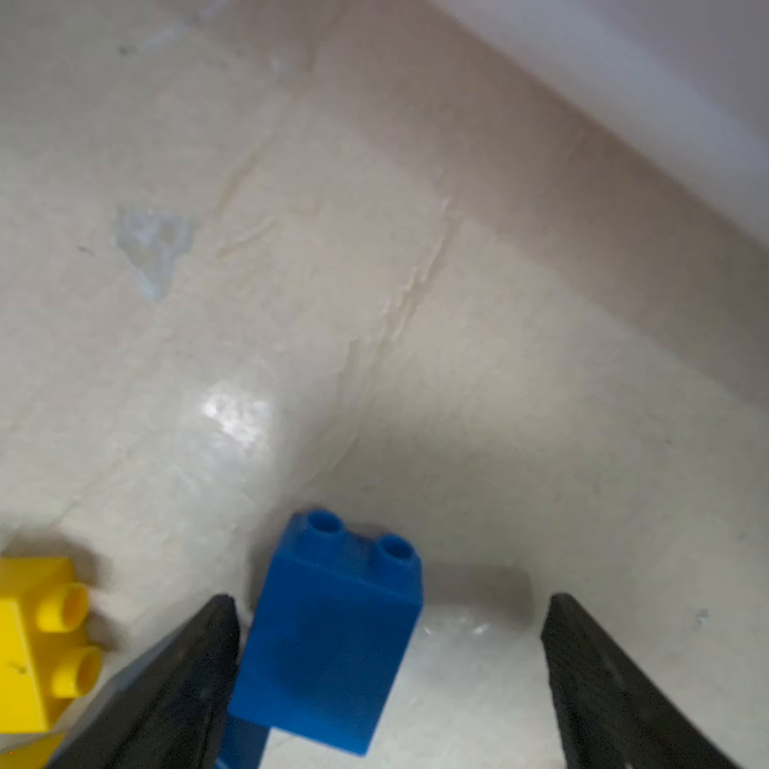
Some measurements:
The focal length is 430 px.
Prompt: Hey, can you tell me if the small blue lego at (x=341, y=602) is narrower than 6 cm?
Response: yes

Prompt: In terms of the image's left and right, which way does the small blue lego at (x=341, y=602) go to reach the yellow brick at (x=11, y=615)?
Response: left

